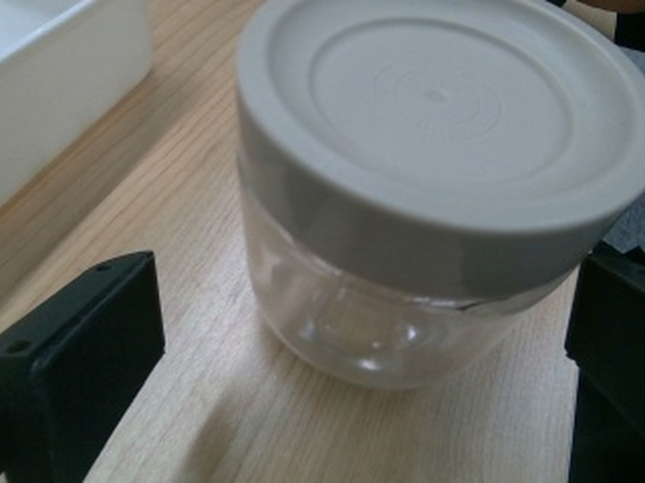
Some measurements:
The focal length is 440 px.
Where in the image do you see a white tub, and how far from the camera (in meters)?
(9, 91), 0.13 m
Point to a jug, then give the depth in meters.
I can't see the jug here.
